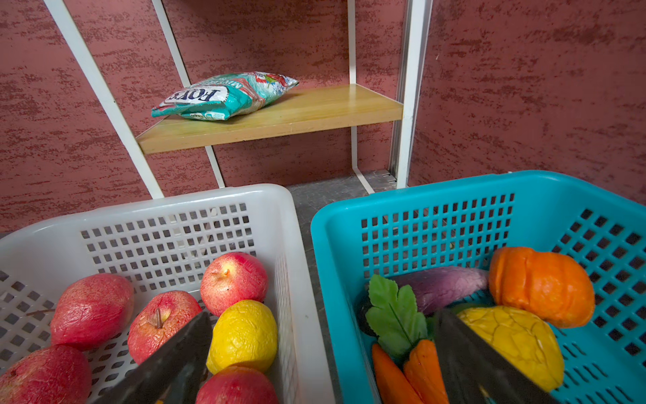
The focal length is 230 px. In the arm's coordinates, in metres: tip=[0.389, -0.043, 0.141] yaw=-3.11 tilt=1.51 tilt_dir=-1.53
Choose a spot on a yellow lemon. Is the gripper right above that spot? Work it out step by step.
Yellow lemon: at (243, 335)
Where the gripper would land: (322, 361)
Gap right in the image ≈ -0.061 m
Gap up in the image ≈ 0.040 m
Image right, in the arm's axes = (cos(yaw), sin(yaw)) = (cos(-3.11), sin(-3.11)) = (-1.000, -0.032)
Image up, in the arm's axes = (-sin(yaw), cos(yaw)) = (0.032, -1.000)
Move = gap right × image right + gap up × image up = -0.061 × (-1.000, -0.032) + 0.040 × (0.032, -1.000) = (0.062, -0.038) m
Target = tip + move = (0.389, -0.043) + (0.062, -0.038) = (0.451, -0.081) m
Length of the move = √(0.062² + (-0.038)²) = 0.073 m
Lined up (within 0.02 m)? 0.073 ≥ 0.02, so no
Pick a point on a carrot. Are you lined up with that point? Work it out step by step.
Carrot: at (423, 371)
Where the gripper would land: (322, 361)
Gap right in the image ≈ 0.068 m
Gap up in the image ≈ 0.026 m (as if seen from straight overhead; perspective puts the point's pixel below the landing spot)
Image right, in the arm's axes = (cos(yaw), sin(yaw)) = (cos(-3.11), sin(-3.11)) = (-1.000, -0.032)
Image up, in the arm's axes = (-sin(yaw), cos(yaw)) = (0.032, -1.000)
Move = gap right × image right + gap up × image up = 0.068 × (-1.000, -0.032) + 0.026 × (0.032, -1.000) = (-0.067, -0.028) m
Target = tip + move = (0.389, -0.043) + (-0.067, -0.028) = (0.322, -0.071) m
Length of the move = √((-0.067)² + (-0.028)²) = 0.073 m
Lined up (within 0.02 m)? 0.073 ≥ 0.02, so no
